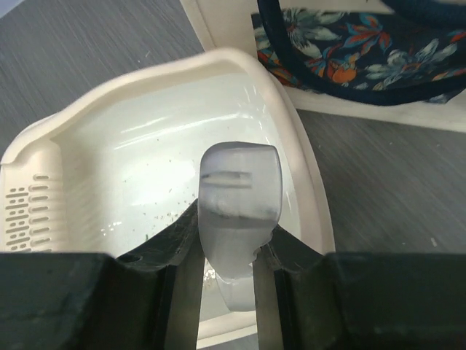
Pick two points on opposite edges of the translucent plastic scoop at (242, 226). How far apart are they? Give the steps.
Real span ≈ 2.3 cm
Opposite edges: (199, 224), (272, 228)
Apparent span = sqrt((272 - 199)^2 + (228 - 224)^2) = 73 px
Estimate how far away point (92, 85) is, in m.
0.448
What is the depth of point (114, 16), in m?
0.468
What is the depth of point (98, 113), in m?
0.326
